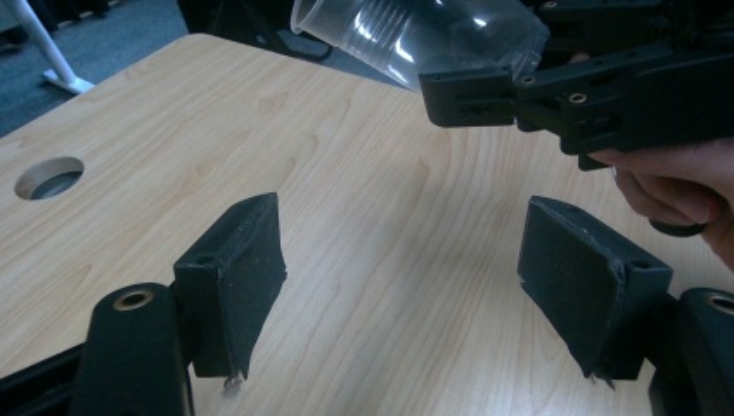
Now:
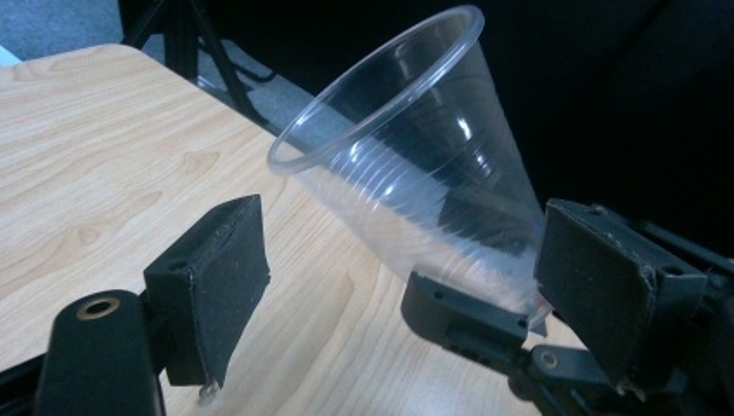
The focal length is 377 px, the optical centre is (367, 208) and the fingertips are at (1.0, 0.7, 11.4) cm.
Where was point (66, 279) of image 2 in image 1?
[195, 202]
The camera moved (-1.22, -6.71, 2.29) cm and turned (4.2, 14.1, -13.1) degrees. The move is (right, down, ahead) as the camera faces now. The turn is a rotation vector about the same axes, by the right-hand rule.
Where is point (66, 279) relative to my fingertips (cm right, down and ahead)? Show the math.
In image 1: (195, 202)
Lens distortion: small
Without the rotation = (195, 202) rotated by (-4.2, -14.1, 13.1) degrees = (71, 174)
Parallax in y = 174 - 279 = -105 px
Pixels from centre = 174 - 208 = -34 px
Depth = (focal length · move down - pixels from centre · move ahead) / parallax = (377 · (-6.71) - (-34) · 2.29) / (-105) = (-2529.67 - (-77.86)) / (-105) = -2451.81 / (-105) = 23.4 cm
Right of the camera ≈ -18.9 cm
Down from the camera ≈ 4.5 cm
Offset = (right, down, depth) - fingertips = (-18.9, 4.5, 23.4) - (1.0, 0.7, 11.4) = (-19.9, 3.8, 12.0) cm
Is that point where the fingertips would close? no
